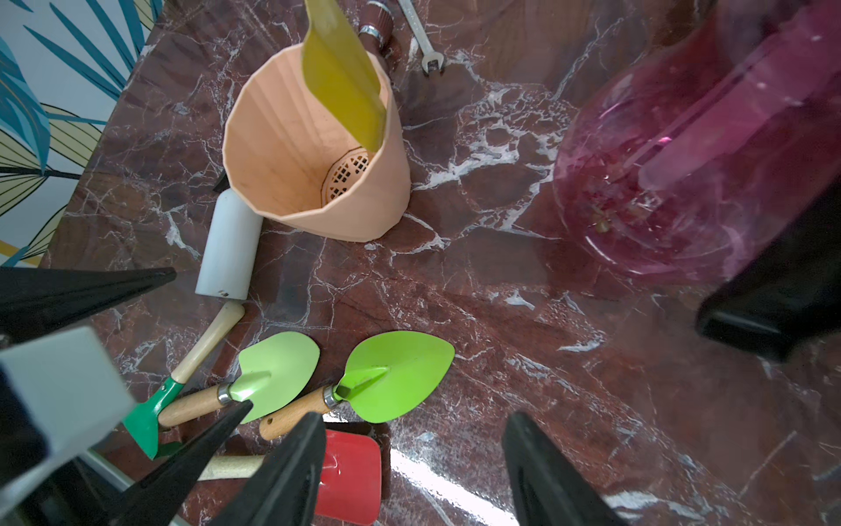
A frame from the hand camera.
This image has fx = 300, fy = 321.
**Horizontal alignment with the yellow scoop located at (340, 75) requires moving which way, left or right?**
left

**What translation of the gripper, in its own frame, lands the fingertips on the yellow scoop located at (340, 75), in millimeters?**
40 to the left / 99 up / 117 forward

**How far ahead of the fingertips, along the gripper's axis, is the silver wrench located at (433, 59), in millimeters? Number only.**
335

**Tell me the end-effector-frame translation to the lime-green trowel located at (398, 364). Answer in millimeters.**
15 to the left / 111 down / 136 forward

